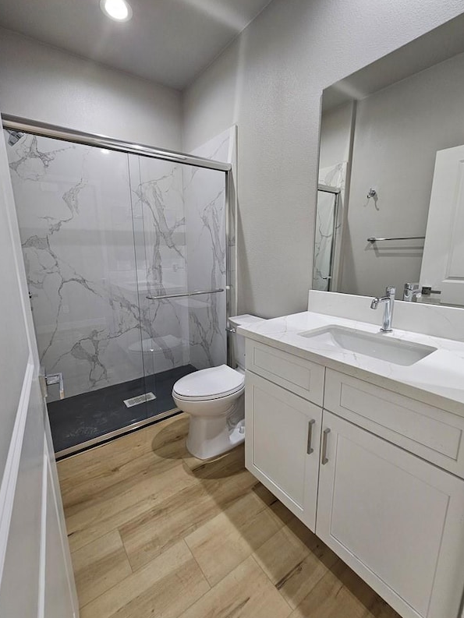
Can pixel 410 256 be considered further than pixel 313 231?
No

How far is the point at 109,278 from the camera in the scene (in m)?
2.34

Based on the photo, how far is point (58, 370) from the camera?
2.22m

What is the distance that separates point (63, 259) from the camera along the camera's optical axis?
2.16 meters

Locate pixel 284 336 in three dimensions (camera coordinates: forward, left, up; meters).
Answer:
(1.17, -0.21, -0.11)

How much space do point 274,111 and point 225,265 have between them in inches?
41.8

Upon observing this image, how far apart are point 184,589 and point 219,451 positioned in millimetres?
692

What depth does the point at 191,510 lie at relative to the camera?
138 cm

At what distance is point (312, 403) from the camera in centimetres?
106

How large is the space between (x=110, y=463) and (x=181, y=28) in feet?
8.92

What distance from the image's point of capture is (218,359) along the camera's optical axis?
8.06 ft

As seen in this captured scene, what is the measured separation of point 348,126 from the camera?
1379 mm

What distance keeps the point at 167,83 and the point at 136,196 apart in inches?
40.1

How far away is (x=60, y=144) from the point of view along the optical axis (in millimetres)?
2026

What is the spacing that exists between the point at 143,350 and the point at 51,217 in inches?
49.4

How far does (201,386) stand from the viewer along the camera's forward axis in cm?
165

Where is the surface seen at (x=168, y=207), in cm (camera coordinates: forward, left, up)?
(244, 56, 88)

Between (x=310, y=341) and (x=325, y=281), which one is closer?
(x=310, y=341)

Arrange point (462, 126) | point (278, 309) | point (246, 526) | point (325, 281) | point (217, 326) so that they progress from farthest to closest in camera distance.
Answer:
point (217, 326) > point (278, 309) > point (325, 281) > point (246, 526) > point (462, 126)

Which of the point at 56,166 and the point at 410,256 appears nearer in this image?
the point at 410,256

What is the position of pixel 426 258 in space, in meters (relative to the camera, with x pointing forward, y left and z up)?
(1.19, -0.80, 0.21)

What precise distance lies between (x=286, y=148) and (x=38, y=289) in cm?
198

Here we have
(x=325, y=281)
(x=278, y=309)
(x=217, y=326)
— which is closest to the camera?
(x=325, y=281)
